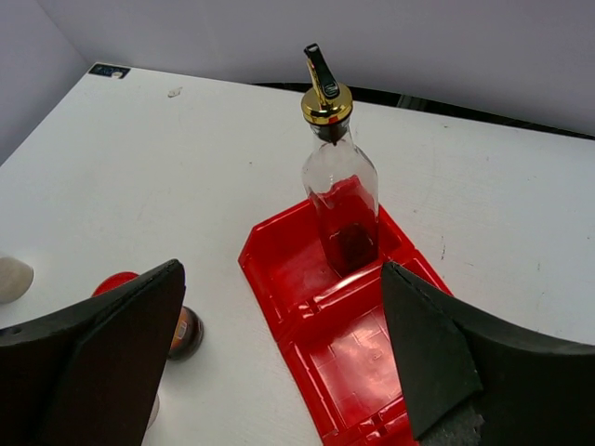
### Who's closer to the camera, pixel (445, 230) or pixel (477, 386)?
pixel (477, 386)

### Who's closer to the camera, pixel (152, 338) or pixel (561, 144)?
pixel (152, 338)

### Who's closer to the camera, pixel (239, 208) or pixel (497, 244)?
pixel (497, 244)

